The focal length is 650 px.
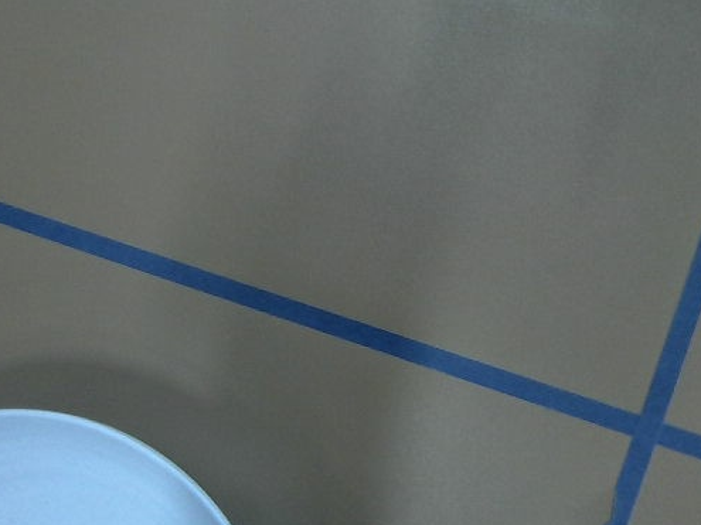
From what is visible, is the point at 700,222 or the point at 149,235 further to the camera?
the point at 149,235

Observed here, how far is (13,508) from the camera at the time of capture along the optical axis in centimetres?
31.5

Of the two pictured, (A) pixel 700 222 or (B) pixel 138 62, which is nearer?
(A) pixel 700 222

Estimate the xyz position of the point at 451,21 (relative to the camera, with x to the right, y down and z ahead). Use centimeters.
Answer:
(4.5, -10.8, 28.9)

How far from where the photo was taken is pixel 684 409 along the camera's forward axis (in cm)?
28.6

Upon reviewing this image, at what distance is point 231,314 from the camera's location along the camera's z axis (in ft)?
0.998

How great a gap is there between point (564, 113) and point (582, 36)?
35 mm

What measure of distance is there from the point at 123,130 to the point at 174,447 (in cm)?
15.1

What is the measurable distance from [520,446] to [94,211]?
0.223 metres

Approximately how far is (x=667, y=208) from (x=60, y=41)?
28.8cm

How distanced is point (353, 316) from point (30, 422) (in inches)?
5.95

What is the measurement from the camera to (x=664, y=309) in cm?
28.5

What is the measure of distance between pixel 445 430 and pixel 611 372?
0.252ft

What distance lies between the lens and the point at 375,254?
0.973 feet

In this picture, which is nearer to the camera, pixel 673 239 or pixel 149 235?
pixel 673 239

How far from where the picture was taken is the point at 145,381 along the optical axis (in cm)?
31.0

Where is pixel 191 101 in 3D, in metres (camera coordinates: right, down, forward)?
(-0.074, -0.075, 0.302)

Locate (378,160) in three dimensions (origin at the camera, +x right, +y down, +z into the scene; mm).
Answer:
(13, -46, 295)

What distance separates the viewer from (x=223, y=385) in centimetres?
30.6

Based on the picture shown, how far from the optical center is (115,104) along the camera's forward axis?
12.02 inches

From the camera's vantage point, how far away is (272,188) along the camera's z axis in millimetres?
300
